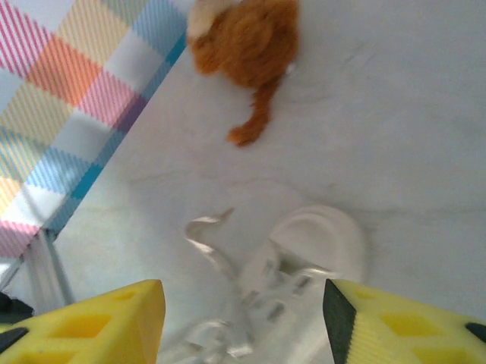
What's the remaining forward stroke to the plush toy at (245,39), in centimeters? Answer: 28.9
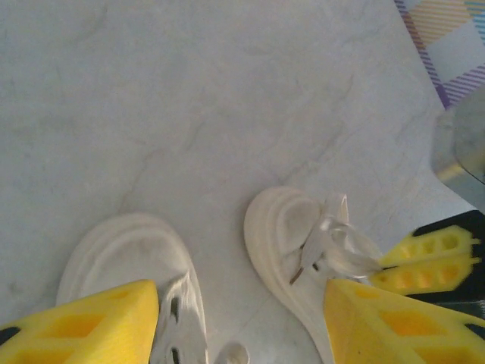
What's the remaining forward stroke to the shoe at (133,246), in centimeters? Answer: 9.1
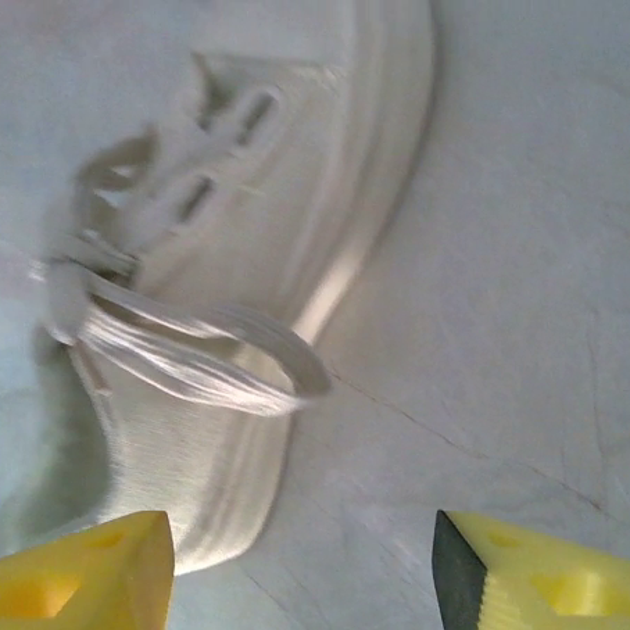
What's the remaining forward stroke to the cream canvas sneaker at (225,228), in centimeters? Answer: 9.9
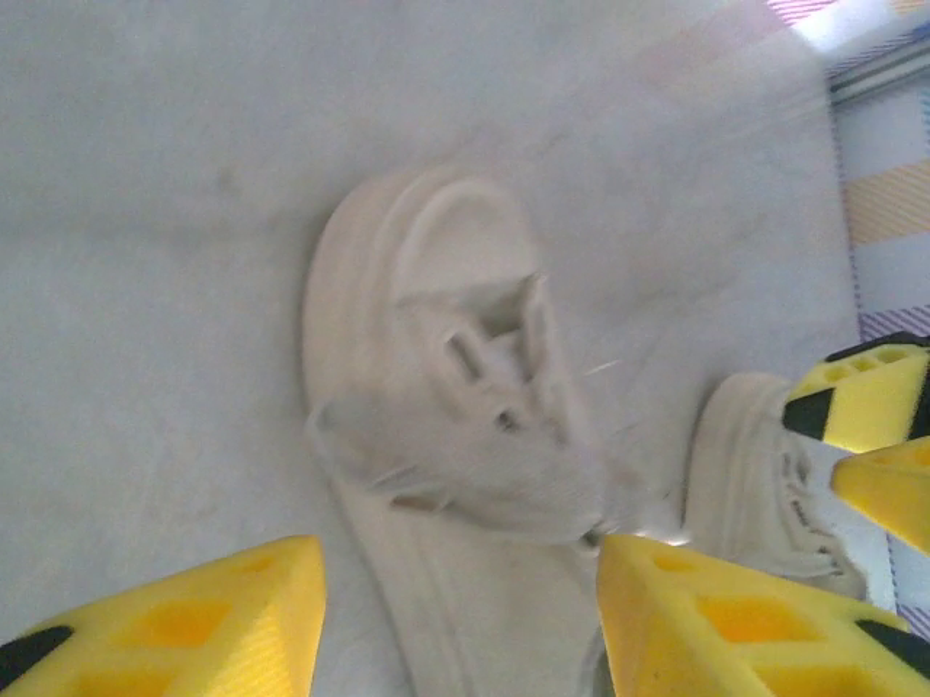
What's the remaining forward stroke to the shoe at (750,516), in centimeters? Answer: 18.5
